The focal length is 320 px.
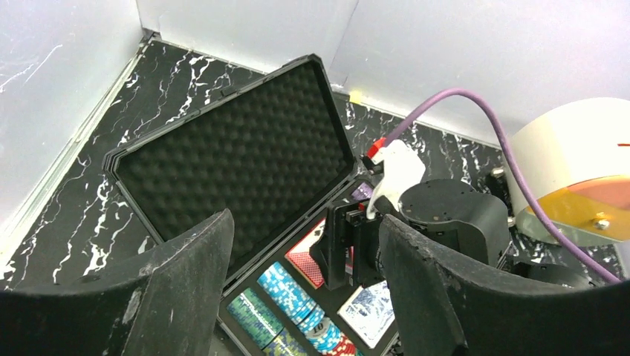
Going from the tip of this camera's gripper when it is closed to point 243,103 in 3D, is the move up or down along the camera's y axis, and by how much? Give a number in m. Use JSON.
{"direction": "up", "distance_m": 0.122}

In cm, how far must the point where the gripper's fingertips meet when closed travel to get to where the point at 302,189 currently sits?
36.2

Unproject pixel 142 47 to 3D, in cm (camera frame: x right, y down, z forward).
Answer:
(-33.5, -26.8, 63.9)

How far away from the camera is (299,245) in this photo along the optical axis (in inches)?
18.23

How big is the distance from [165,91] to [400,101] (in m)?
0.499

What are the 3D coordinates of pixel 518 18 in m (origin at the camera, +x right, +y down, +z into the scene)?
(0.365, -0.282, 0.551)

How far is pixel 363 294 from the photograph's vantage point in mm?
455

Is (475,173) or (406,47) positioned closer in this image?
(406,47)

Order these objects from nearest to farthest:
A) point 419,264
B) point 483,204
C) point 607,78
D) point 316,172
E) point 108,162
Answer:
point 419,264 → point 483,204 → point 108,162 → point 316,172 → point 607,78

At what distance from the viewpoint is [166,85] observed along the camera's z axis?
0.607 m

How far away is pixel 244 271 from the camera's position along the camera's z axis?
0.432 meters

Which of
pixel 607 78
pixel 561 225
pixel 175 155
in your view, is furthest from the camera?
pixel 607 78

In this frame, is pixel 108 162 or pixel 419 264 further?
pixel 108 162

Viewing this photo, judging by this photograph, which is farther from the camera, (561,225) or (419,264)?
(561,225)

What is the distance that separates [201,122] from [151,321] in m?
0.352

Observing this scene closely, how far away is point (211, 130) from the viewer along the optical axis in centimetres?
40.6

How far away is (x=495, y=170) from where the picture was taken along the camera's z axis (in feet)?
2.340

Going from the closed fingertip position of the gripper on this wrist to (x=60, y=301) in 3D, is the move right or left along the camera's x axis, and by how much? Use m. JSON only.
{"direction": "left", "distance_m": 0.034}

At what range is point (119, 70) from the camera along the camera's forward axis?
59.8 centimetres

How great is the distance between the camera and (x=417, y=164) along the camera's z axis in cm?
31.9

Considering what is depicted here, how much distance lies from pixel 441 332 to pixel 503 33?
66.7 centimetres

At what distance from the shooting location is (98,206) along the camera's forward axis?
470mm

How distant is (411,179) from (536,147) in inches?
16.67

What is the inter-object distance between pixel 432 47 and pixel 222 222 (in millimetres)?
623

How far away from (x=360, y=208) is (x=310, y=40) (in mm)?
444

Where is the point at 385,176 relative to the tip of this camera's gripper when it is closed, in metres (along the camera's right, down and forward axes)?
(0.075, -0.022, 0.158)

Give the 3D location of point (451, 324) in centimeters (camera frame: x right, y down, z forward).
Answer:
(3.3, 3.3, 7.4)
